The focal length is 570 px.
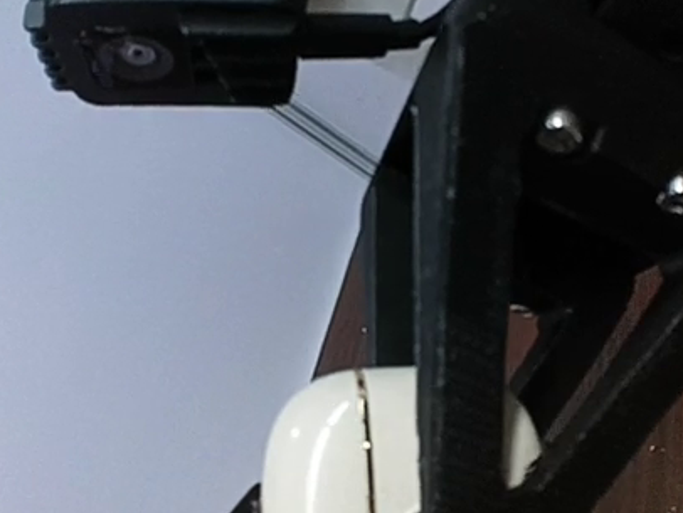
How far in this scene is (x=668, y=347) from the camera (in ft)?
0.232

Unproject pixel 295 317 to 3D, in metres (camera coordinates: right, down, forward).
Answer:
(-0.067, 0.087, 0.810)

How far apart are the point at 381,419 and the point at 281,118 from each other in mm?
852

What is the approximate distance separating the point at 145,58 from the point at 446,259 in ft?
0.236

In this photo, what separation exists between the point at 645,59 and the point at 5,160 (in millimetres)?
749

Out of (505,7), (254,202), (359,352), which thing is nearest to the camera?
(505,7)

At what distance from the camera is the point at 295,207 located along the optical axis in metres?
0.860

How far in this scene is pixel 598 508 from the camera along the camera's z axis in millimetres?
332

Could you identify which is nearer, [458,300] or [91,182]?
[458,300]

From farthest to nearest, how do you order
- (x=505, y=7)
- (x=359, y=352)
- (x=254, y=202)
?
(x=254, y=202) → (x=359, y=352) → (x=505, y=7)

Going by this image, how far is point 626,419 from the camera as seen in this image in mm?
70

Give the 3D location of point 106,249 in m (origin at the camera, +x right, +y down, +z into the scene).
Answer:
(-0.302, -0.006, 0.688)

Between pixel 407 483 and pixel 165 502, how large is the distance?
0.666m

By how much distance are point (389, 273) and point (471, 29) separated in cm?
6.5

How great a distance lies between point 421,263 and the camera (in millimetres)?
75

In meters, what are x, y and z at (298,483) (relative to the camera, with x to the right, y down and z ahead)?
(-0.007, 0.032, 0.076)

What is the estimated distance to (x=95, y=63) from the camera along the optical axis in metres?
0.102

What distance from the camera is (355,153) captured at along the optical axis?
93.1cm

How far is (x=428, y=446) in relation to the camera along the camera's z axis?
0.229ft

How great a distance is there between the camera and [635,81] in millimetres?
67

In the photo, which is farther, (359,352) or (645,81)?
(359,352)

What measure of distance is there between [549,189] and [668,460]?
0.322m
